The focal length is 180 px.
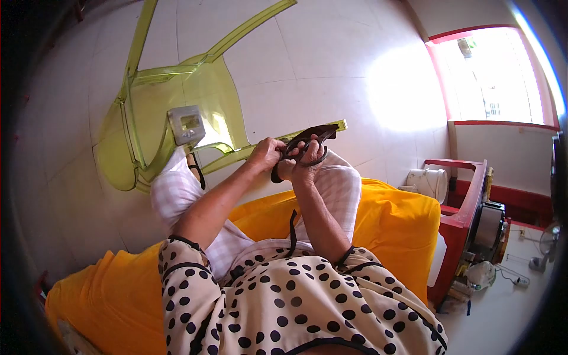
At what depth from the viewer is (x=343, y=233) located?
36.8 cm

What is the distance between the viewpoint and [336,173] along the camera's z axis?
0.492 metres

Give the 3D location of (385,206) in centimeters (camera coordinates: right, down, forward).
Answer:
(33.2, 9.4, 55.7)

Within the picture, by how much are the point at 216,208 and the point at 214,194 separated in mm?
28

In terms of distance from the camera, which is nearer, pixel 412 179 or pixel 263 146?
pixel 263 146

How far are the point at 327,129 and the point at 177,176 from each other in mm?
401

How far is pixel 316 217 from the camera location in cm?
37.9

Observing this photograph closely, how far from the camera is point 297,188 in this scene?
41.6 centimetres

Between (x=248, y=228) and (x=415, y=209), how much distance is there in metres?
0.561

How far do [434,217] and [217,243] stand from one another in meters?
0.668

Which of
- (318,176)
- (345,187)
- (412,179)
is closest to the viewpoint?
(345,187)

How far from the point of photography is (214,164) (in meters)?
0.746

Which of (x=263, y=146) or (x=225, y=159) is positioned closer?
(x=263, y=146)

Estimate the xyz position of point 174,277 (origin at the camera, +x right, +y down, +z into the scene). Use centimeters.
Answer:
(-16.2, 13.9, 19.1)

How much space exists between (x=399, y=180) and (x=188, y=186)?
63.71 inches

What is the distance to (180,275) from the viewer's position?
196 millimetres

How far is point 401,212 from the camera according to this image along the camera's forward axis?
0.531 m

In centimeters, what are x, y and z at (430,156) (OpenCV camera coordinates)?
(170.4, -27.9, 168.6)

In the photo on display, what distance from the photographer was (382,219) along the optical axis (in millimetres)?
552

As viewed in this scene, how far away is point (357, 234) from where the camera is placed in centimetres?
55.0

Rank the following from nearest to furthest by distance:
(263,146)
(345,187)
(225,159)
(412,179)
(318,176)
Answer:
(263,146), (345,187), (318,176), (225,159), (412,179)

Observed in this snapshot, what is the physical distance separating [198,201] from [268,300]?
8.13 inches

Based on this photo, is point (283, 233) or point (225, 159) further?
point (225, 159)
